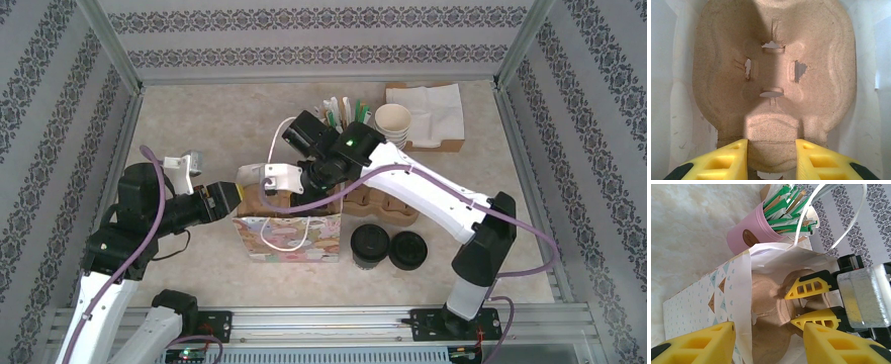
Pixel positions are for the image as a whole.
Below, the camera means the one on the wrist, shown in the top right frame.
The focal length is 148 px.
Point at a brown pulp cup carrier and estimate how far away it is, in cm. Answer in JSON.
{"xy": [775, 67], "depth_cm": 12.8}
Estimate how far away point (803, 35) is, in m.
0.113
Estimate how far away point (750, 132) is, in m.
0.089
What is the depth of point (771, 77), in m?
0.127
